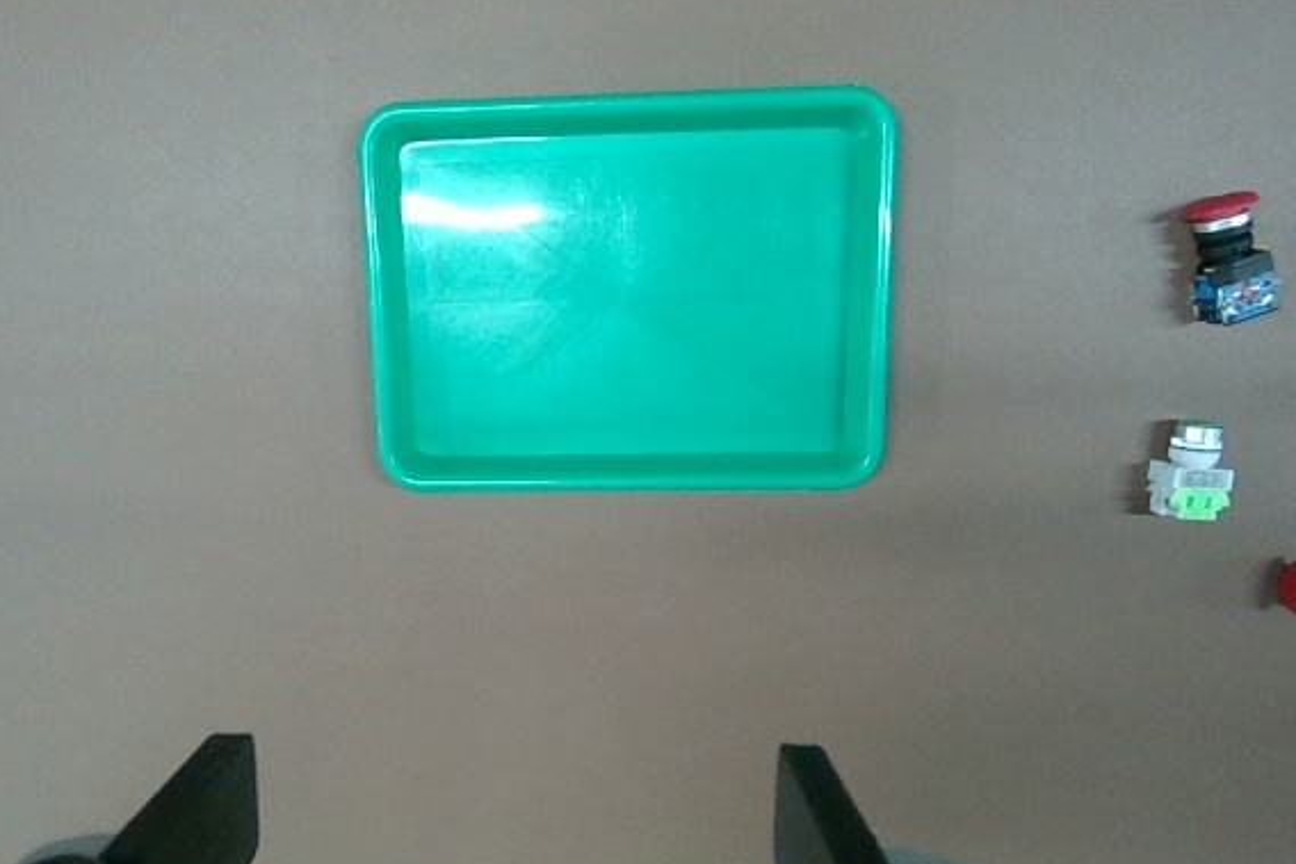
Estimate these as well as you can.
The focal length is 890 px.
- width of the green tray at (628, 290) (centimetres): 33.6
